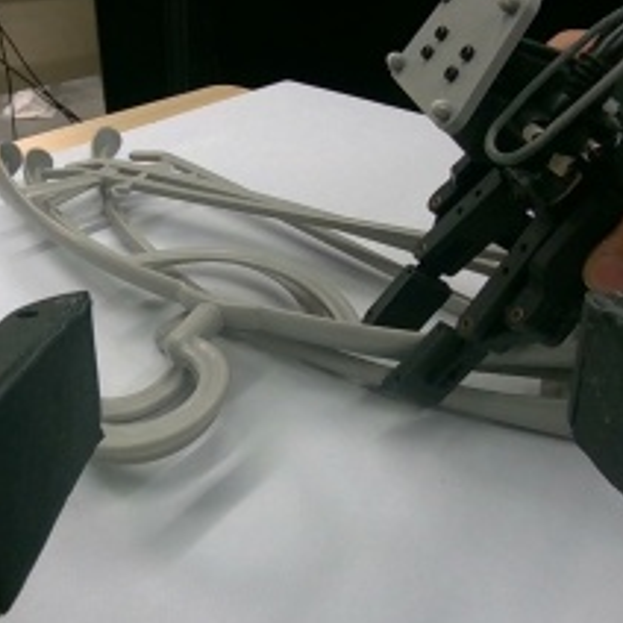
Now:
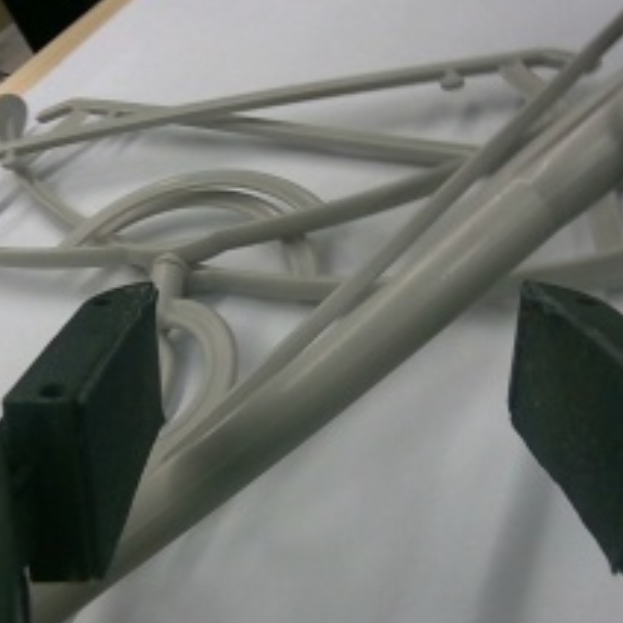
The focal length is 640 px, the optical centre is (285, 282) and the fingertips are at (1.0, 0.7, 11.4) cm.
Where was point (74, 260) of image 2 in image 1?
[139, 279]
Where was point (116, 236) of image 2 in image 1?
[173, 267]
